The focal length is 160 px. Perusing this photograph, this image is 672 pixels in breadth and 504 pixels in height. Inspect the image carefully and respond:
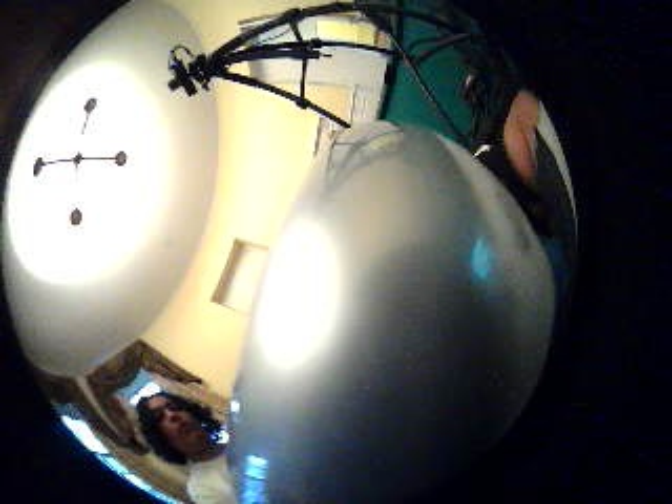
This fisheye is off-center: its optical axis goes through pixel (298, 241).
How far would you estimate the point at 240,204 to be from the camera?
3.753 meters

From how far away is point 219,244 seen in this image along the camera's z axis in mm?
3589

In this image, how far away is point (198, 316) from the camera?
8.899 ft

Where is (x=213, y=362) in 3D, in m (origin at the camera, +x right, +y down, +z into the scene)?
(-1.434, 2.056, 2.127)

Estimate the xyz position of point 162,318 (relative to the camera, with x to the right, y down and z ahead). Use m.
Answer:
(-2.777, 1.589, 2.498)

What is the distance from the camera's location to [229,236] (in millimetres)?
3665

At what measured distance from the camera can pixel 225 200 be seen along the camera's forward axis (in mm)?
3718

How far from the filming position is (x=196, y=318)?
8.764 feet

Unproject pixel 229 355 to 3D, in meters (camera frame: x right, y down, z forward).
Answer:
(-1.164, 1.972, 2.277)

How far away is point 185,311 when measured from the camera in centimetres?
272.0

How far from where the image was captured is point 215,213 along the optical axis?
3771 mm

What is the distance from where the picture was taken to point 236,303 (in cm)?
315.4
